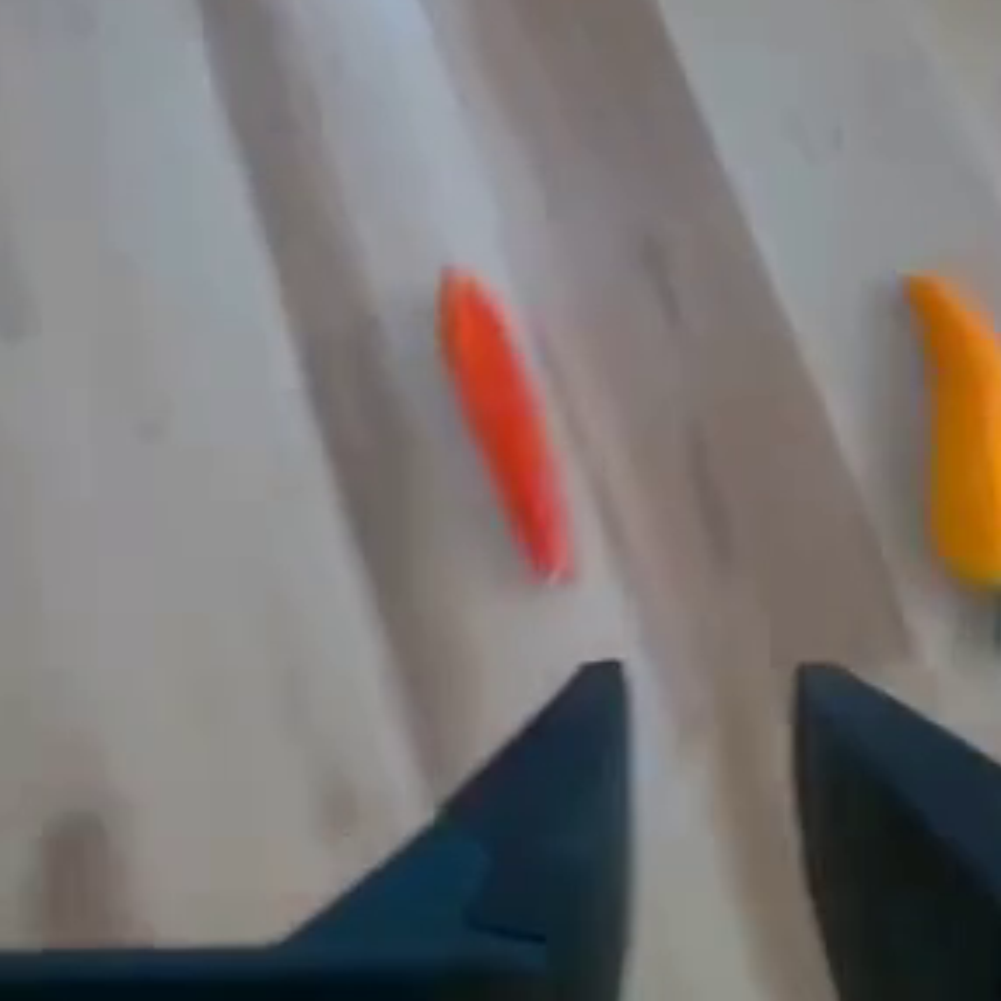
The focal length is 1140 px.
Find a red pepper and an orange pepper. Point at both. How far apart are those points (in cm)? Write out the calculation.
Red pepper: pixel (502, 421), depth ≈ 19.9 cm
Orange pepper: pixel (974, 439), depth ≈ 18.9 cm
Offset in the image plane ≈ 8.0 cm
Depth offset = 19.9 - 18.9 = 1.0 cm
Total distance = √(offset in the image plane² + depth offset²) = √(8.0² + 1.0²) = 8.1 cm
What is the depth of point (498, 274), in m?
0.213
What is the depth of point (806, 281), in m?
0.207
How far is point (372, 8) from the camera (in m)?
0.228
